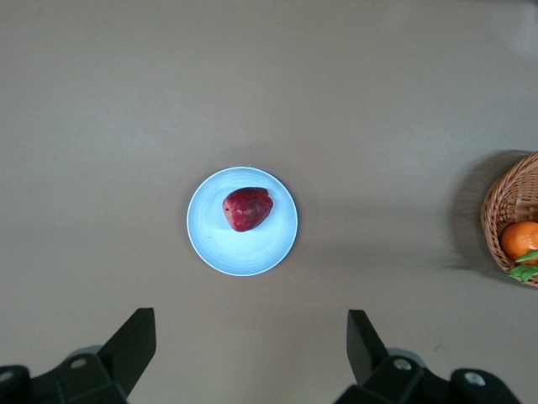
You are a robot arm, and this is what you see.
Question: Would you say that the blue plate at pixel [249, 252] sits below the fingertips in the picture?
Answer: No.

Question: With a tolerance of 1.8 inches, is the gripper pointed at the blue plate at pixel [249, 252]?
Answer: No.

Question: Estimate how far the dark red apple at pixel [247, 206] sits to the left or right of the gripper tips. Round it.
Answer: Left by 1 inch.

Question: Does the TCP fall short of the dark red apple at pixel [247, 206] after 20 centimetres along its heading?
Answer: Yes.

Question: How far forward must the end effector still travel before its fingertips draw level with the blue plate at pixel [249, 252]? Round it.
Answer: About 17 inches.

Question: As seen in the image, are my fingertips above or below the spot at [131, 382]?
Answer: The fingertips appear above the spot at [131, 382] in the image.

